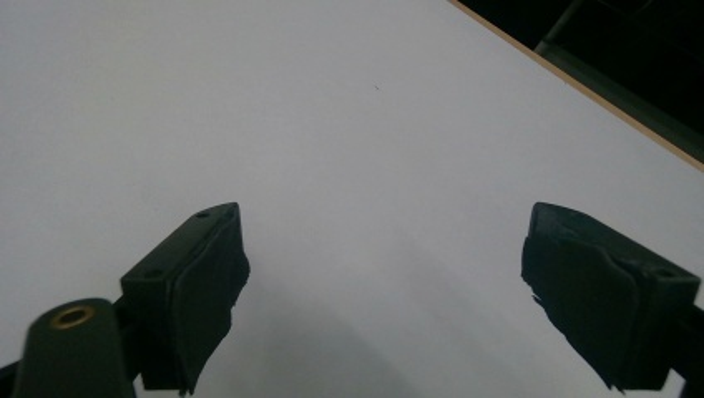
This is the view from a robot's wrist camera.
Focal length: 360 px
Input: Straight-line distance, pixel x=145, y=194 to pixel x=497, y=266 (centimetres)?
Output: approximately 15.5 cm
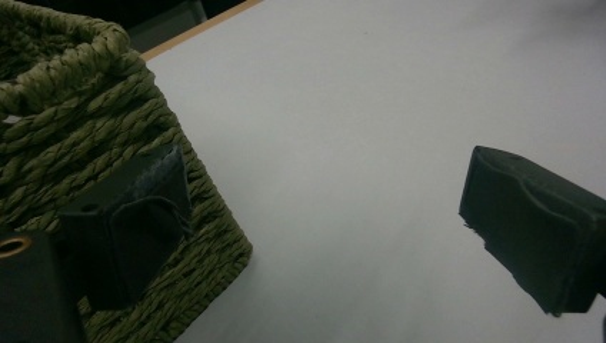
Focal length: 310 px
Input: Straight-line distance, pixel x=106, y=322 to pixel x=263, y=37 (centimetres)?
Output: approximately 35.8 cm
